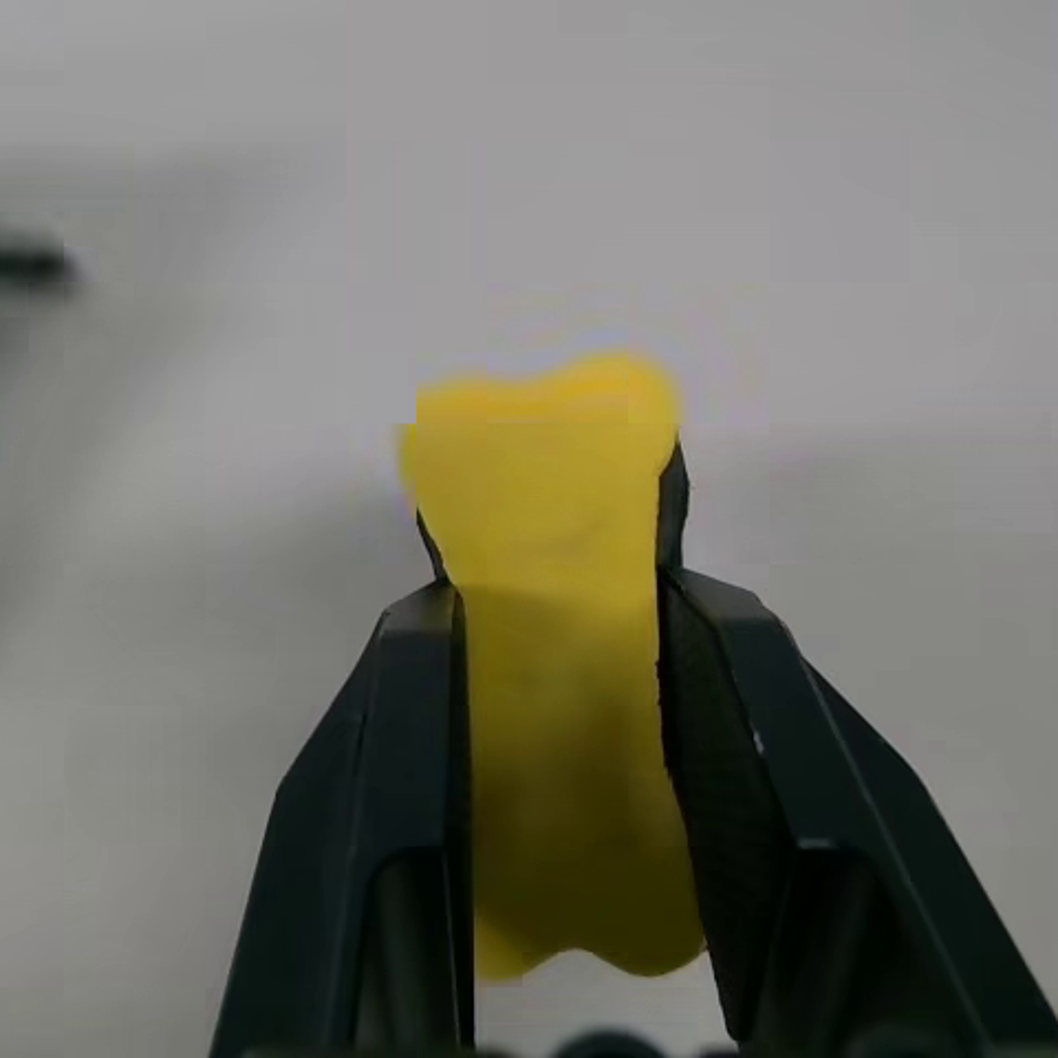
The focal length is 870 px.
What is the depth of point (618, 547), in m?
0.09
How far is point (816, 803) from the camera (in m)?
0.06
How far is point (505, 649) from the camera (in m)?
0.09
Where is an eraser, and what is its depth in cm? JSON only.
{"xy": [545, 497], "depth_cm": 9.3}
